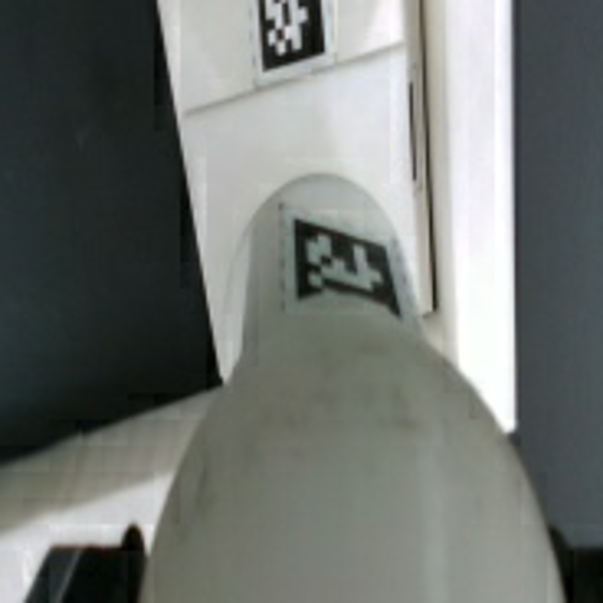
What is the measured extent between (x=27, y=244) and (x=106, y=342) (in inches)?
1.36

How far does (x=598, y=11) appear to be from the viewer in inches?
7.18

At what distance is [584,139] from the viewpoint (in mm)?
193

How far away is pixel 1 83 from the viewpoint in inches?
7.26

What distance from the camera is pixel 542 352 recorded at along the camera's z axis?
21.4cm

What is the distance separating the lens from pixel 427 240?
0.187 metres

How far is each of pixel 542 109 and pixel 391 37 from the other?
65 mm

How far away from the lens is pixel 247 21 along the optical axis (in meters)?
0.165

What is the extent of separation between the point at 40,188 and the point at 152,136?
43 mm

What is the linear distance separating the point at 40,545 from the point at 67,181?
0.075m

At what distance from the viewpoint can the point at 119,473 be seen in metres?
0.191

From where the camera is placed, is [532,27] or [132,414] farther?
[132,414]

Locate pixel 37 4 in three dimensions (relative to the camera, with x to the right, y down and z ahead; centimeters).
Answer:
(-8.9, -5.6, 17.9)

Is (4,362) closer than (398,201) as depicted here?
No

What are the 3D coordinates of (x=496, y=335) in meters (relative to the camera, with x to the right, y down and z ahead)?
(0.068, 0.007, 0.180)

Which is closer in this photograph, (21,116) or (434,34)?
(434,34)

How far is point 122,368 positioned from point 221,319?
0.297 ft

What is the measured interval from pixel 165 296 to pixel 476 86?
0.122 m

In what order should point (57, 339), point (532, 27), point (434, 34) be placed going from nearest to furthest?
point (434, 34) → point (532, 27) → point (57, 339)

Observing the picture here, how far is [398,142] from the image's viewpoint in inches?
5.07

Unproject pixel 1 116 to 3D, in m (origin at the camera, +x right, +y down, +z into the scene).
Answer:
(-0.106, -0.037, 0.187)

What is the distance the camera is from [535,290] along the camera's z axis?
0.680 ft

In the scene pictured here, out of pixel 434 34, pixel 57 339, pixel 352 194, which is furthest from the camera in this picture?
pixel 57 339
